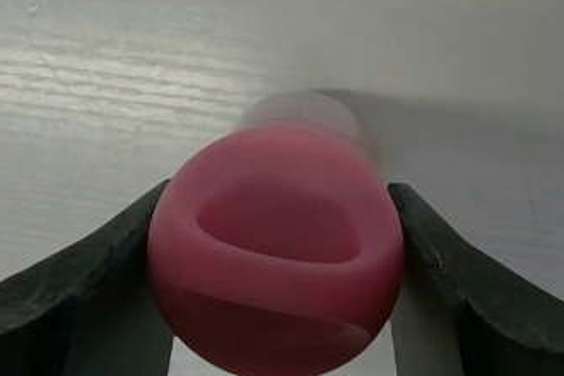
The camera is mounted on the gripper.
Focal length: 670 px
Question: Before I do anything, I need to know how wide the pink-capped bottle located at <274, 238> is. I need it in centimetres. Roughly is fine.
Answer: 4 centimetres

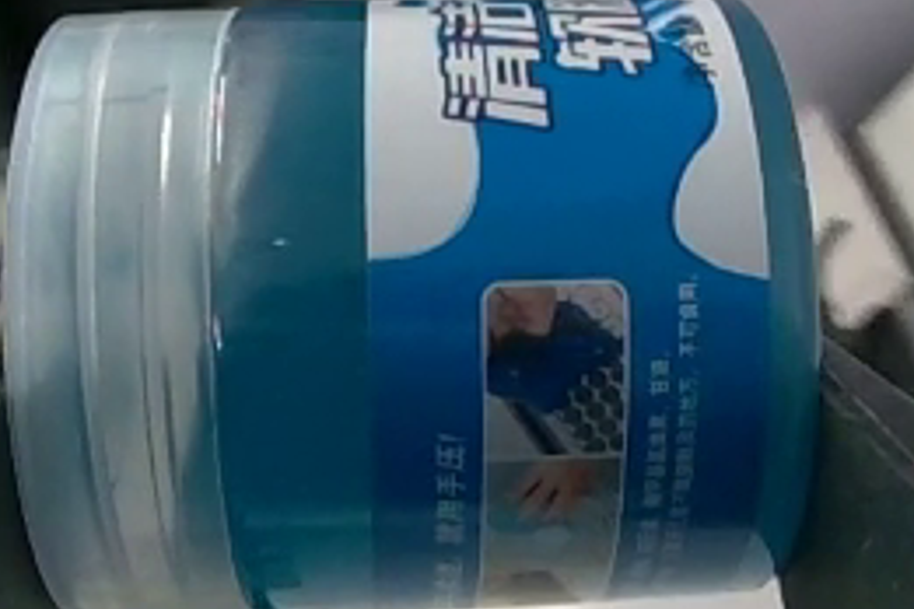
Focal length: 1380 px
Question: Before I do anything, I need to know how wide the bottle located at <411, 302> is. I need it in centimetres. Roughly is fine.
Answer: 7 centimetres

